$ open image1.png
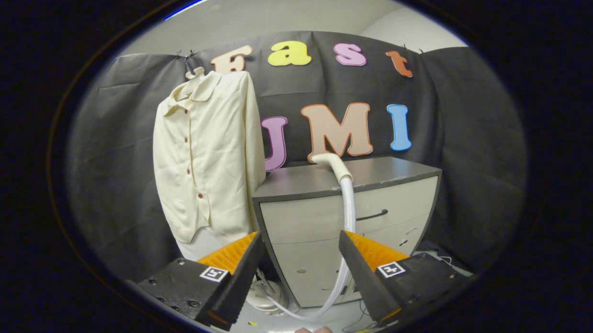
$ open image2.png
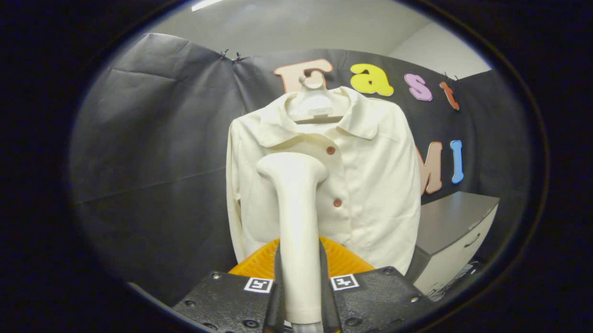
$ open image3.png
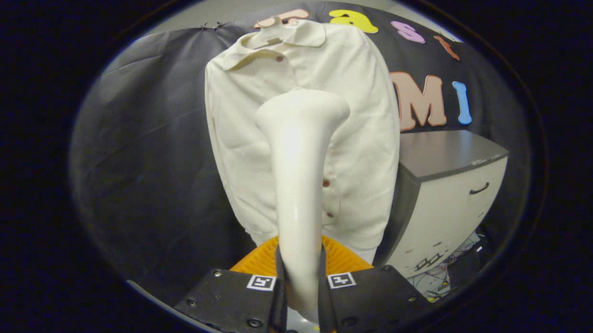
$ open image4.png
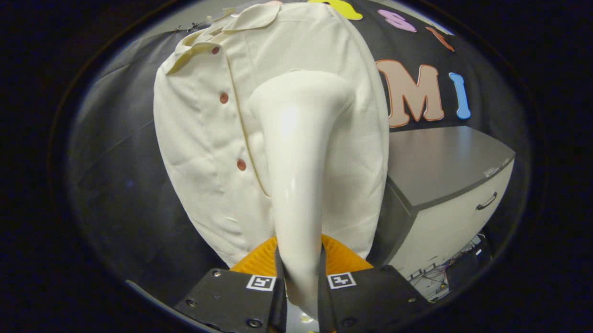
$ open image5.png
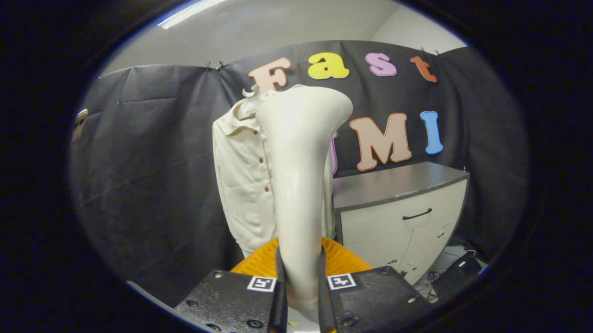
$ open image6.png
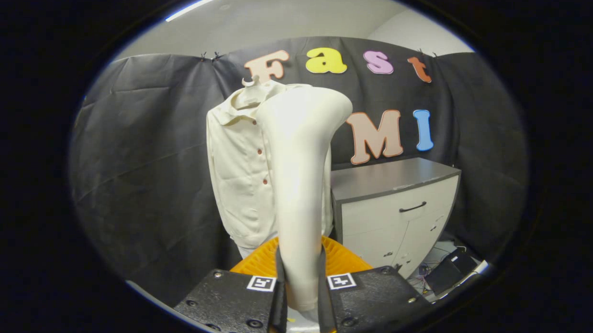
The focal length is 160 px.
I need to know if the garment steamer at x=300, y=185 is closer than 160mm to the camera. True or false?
true

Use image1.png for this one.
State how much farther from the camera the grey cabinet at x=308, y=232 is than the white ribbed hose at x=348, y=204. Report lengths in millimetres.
Close to 60mm.

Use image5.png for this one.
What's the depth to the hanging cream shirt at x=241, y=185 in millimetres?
501mm.

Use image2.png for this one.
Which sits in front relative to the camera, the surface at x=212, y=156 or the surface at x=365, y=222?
The surface at x=365, y=222 is the nearer one.

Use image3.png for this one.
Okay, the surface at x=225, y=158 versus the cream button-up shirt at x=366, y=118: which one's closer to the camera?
The nearer one is the cream button-up shirt at x=366, y=118.

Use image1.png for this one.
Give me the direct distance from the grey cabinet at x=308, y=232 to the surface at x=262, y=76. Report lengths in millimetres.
About 824mm apart.

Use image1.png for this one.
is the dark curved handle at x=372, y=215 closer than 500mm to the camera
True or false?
true

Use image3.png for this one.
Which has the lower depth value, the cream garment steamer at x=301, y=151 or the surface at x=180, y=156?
I'd say the cream garment steamer at x=301, y=151.

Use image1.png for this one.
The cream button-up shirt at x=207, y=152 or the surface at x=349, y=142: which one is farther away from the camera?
The surface at x=349, y=142 is the farther one.

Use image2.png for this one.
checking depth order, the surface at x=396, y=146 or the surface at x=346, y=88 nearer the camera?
The surface at x=396, y=146 is nearer the lens.

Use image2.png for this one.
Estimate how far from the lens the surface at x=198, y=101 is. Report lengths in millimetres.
Its depth is about 463mm.

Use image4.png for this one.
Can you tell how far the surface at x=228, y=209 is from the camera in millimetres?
Maybe 228mm.

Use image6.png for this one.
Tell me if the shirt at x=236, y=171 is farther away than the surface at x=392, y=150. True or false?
false

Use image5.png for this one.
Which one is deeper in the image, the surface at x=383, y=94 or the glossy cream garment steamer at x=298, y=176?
The more distant is the surface at x=383, y=94.

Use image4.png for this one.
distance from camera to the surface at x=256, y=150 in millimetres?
Roughly 187mm.

